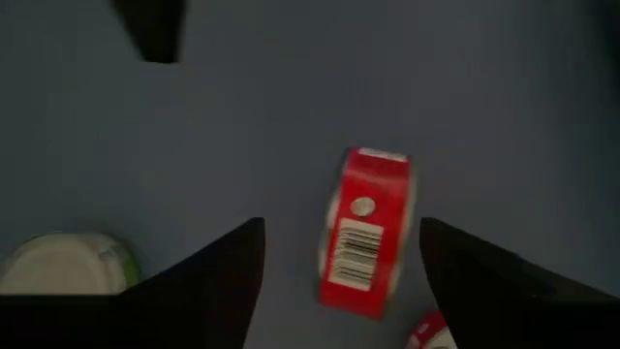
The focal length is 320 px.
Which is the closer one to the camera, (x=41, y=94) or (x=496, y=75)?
(x=496, y=75)

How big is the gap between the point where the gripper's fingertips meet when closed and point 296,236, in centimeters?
10.4

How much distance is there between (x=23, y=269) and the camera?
0.194 m

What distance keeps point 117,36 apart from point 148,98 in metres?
0.064

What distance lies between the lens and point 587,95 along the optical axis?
0.203 metres

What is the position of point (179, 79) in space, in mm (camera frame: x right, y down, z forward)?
(-102, -74, 239)

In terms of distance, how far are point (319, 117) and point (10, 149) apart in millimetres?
244

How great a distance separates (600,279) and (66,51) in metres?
0.412

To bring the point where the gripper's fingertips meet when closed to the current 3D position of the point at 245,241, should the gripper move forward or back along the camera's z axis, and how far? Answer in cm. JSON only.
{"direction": "back", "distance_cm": 2.6}

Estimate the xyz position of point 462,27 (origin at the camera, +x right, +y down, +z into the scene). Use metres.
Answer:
(0.105, -0.104, 0.220)

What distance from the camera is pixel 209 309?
63 millimetres

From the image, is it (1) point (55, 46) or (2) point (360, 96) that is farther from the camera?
(1) point (55, 46)

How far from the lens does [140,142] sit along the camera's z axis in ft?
0.767

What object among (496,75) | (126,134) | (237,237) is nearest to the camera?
(237,237)

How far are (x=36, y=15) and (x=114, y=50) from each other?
0.274 feet

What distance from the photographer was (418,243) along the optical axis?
19.9 cm

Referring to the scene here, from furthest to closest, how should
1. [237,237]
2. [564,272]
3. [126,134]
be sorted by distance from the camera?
[126,134] > [564,272] > [237,237]

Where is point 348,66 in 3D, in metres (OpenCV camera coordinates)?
(0.025, -0.078, 0.225)

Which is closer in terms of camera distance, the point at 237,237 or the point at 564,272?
the point at 237,237

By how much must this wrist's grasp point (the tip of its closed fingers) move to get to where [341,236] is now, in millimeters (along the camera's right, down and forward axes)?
(1, 6, 19)

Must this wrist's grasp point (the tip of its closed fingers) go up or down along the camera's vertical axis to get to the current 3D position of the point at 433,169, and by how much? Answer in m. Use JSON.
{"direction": "up", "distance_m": 0.023}

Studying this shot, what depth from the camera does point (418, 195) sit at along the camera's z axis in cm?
20.4

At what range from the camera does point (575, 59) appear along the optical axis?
0.682 ft

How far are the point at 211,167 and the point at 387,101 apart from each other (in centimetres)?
13.2

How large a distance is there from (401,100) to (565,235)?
0.131 metres

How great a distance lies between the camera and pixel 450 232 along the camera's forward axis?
90 mm

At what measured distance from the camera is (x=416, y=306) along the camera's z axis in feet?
0.634
